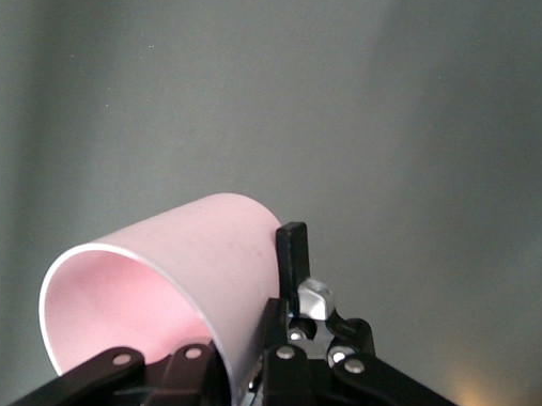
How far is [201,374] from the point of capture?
0.110 meters

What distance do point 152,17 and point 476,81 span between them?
0.393 metres

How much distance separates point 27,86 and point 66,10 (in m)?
0.119

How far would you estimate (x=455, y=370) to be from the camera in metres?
0.673

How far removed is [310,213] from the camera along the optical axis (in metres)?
0.577

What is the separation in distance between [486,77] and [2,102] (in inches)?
24.52

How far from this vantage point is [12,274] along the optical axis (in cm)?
69.2

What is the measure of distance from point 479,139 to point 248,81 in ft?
0.972

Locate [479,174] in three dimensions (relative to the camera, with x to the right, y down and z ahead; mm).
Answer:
(269, -37, 526)

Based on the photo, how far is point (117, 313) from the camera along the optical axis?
190mm

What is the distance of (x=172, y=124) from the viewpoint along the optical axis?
0.543 m

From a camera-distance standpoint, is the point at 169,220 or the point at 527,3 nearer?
the point at 169,220

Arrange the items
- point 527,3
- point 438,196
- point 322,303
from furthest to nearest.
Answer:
point 438,196, point 527,3, point 322,303

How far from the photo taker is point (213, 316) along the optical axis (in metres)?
0.137

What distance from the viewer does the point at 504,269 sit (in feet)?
1.900

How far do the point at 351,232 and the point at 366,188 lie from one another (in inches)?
2.73

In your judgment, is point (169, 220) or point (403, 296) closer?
point (169, 220)

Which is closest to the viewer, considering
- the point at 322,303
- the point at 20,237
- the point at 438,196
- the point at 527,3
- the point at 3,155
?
the point at 322,303

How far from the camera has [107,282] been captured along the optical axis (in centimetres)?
18.6

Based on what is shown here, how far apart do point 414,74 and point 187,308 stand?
0.399m

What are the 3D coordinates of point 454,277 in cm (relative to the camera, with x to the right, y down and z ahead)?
(26.5, 10.7, 59.5)

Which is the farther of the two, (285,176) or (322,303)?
(285,176)

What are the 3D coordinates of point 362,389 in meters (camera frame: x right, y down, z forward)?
(0.023, 0.046, 0.103)
